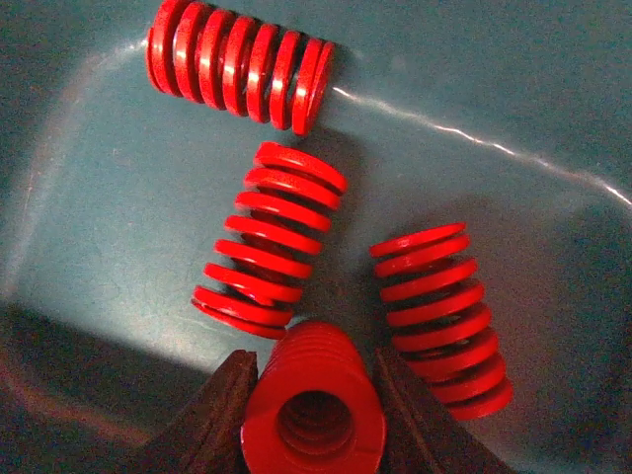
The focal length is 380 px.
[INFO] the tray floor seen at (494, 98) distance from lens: 0.12 m.
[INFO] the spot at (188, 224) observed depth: 0.13 m.
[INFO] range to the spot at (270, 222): 0.11 m.
